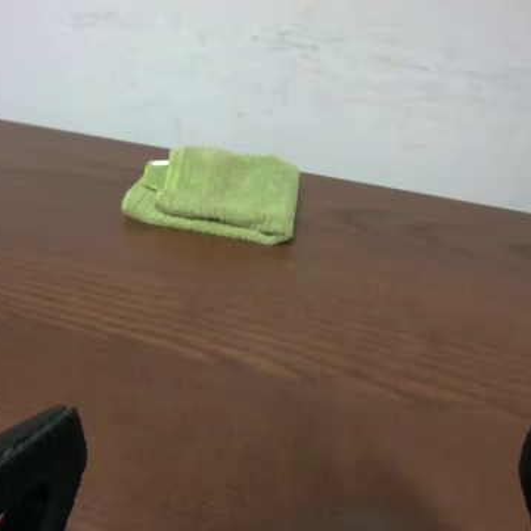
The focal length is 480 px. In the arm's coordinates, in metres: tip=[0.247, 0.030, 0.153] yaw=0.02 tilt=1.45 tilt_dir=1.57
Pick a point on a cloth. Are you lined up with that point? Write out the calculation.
Cloth: at (223, 192)
Spot straight below the gripper: below the picture
Offset right in the picture ~ -0.061 m
Offset up in the picture ~ 0.382 m
Picture right, in the arm's axes = (cos(yaw), sin(yaw)) = (cos(0.02), sin(0.02)) = (1.000, 0.020)
Picture up, in the arm's axes = (-sin(yaw), cos(yaw)) = (-0.020, 1.000)
Move = offset right * picture right + offset up * picture up = -0.061 * (1.000, 0.020) + 0.382 * (-0.020, 1.000) = (-0.069, 0.381) m
Goal = tip + move = (0.247, 0.030) + (-0.069, 0.381) = (0.178, 0.411) m
Length of the move = sqrt((-0.069)**2 + 0.381**2) = 0.387 m
Lined up (within 0.02 m)? 0.387 >= 0.02, so no
